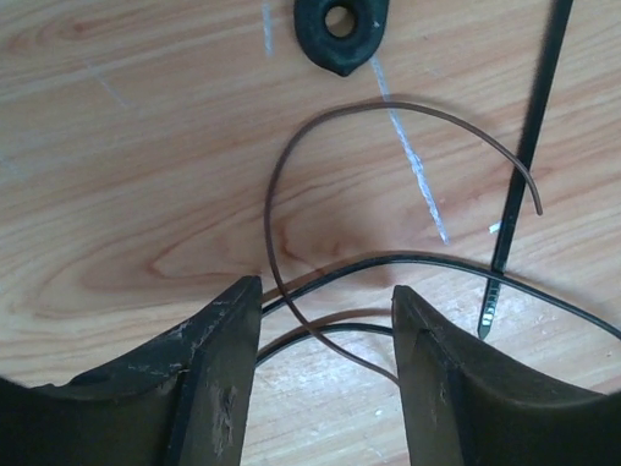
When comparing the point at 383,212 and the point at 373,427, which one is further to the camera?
the point at 373,427

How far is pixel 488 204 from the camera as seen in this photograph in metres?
0.152

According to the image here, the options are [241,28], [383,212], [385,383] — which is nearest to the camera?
[241,28]

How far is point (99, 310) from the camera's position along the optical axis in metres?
0.149

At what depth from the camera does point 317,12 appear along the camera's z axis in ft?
0.402

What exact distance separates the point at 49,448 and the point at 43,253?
0.112 m

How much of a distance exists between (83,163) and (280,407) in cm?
10.3

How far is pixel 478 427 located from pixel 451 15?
4.46 inches

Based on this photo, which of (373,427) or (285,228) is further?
(373,427)

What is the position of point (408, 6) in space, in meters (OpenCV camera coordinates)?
(0.027, -0.062, 0.130)

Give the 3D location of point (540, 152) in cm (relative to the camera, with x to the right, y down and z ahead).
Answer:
(7.3, -2.6, 14.8)

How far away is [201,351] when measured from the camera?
0.291 ft

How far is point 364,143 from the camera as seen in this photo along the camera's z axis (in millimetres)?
141

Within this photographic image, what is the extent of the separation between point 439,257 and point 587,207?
0.175 feet

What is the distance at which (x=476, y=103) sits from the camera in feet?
0.462

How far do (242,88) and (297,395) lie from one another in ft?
0.341

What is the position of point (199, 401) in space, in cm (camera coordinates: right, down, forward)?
(-1.8, 2.8, 8.0)

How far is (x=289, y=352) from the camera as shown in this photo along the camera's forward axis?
0.162 metres

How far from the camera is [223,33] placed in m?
0.127

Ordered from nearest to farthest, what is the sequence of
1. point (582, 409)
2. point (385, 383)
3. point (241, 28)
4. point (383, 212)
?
point (582, 409), point (241, 28), point (383, 212), point (385, 383)

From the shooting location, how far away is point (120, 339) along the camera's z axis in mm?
153

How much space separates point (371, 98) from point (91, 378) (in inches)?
3.99

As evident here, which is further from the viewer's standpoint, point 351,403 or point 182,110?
point 351,403
